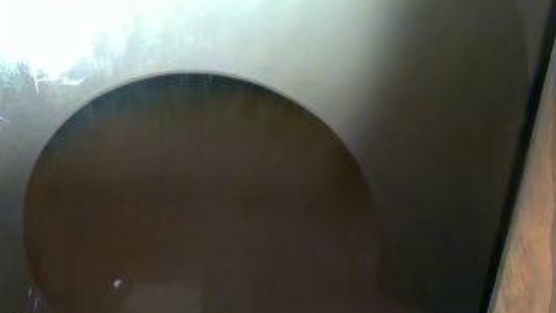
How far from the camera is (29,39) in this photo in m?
0.069

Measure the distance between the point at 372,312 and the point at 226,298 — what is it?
0.021 metres

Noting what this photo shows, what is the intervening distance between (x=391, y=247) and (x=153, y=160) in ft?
0.113

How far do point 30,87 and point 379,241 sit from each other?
51mm

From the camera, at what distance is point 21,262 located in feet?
0.250

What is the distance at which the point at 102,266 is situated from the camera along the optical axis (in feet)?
0.253

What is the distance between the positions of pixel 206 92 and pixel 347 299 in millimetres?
35

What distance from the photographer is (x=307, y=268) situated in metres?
0.080

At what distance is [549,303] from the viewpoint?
232 mm

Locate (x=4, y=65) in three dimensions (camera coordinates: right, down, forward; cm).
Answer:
(-3.4, -1.1, 7.0)

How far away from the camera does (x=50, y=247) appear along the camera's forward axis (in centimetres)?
7.6

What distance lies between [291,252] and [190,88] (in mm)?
26

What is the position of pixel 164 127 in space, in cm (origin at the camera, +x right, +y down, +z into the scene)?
(-1.5, -0.4, 7.4)

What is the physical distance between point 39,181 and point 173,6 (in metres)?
0.029

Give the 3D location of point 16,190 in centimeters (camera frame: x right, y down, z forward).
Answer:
(-3.5, 0.5, 7.4)

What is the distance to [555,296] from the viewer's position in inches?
9.10

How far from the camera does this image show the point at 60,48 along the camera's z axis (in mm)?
70

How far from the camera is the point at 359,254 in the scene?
80mm
